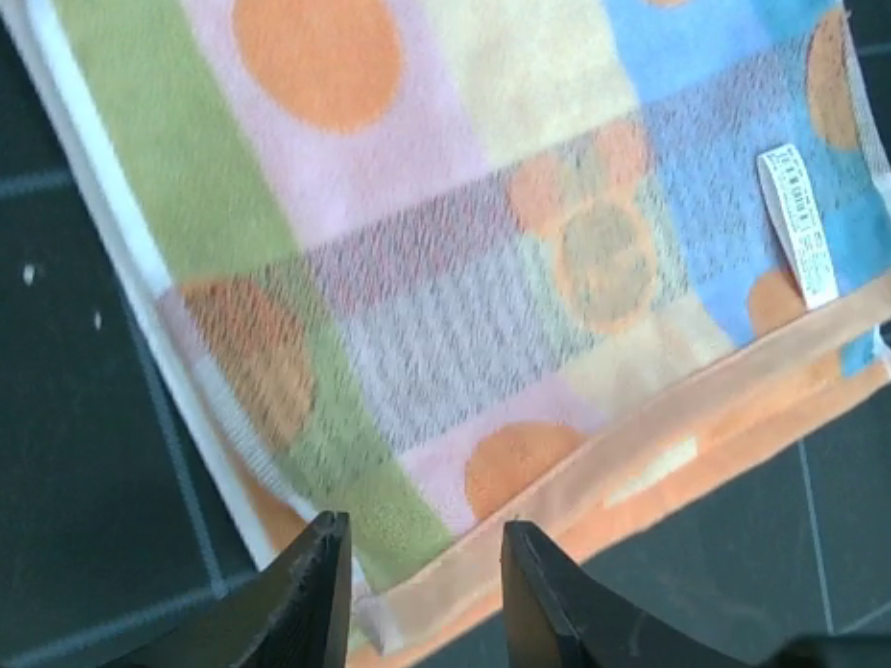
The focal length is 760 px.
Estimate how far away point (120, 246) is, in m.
0.18
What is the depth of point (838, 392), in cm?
28.2
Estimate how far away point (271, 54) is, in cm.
19.3
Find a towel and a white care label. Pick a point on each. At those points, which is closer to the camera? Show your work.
Towel: pixel (456, 263), depth ≈ 21.2 cm
White care label: pixel (780, 167), depth ≈ 25.2 cm
Depths: 21.2 < 25.2
Closer: towel
